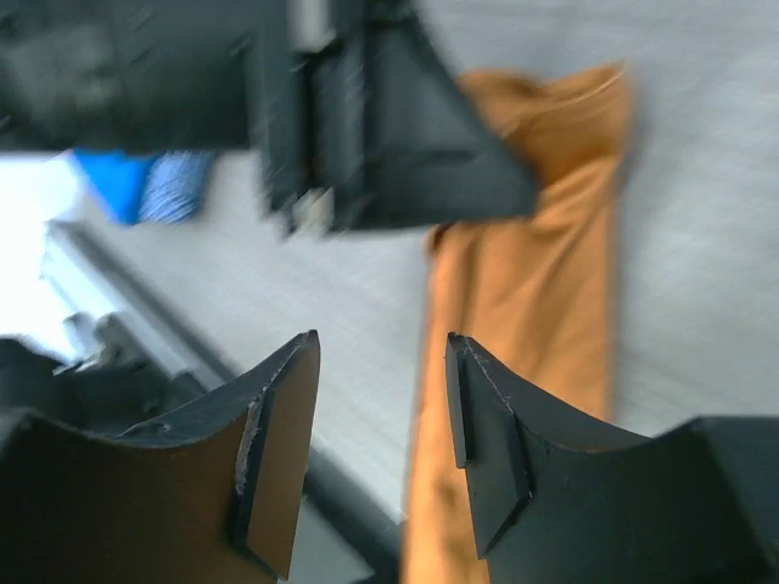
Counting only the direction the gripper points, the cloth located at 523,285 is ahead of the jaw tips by 5.9 cm.
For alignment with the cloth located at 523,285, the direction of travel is right.
